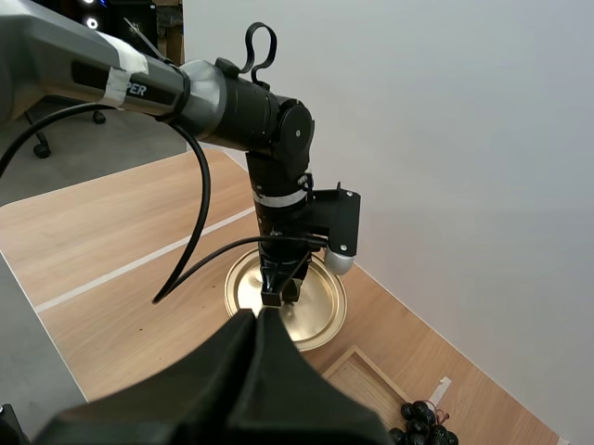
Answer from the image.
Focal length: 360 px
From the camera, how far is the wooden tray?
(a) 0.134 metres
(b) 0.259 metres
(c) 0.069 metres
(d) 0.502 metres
d
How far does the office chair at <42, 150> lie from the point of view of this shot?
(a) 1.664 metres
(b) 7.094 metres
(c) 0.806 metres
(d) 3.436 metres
a
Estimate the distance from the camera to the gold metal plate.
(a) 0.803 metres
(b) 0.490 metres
b
